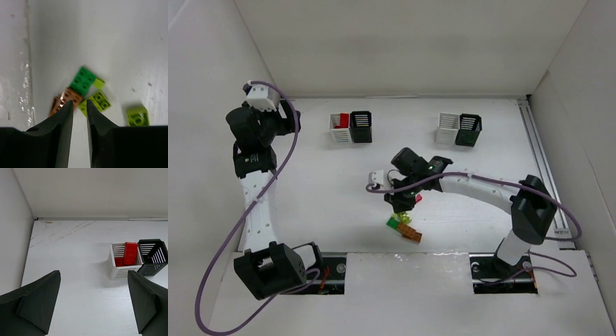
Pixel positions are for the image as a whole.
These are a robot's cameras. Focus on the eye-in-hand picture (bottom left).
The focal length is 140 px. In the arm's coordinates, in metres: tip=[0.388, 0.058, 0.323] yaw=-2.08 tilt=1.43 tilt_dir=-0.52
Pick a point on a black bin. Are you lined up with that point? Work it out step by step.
Black bin: pixel (153, 257)
Where the gripper would land, going straight down: (89, 318)
Error right in the image ≈ 0.213 m
Error up in the image ≈ 0.190 m
Image right, in the arm's axes = (cos(yaw), sin(yaw)) = (cos(-2.08), sin(-2.08)) = (-0.487, -0.873)
Image up, in the arm's axes = (-sin(yaw), cos(yaw)) = (0.873, -0.487)
Move = error right × image right + error up × image up = 0.213 × (-0.487, -0.873) + 0.190 × (0.873, -0.487) = (0.062, -0.278) m
Goal = tip + move = (0.388, 0.058) + (0.062, -0.278) = (0.450, -0.220) m
Length of the move = √(0.062² + (-0.278)²) = 0.285 m
Lined up (within 0.02 m)? 0.285 ≥ 0.02, so no
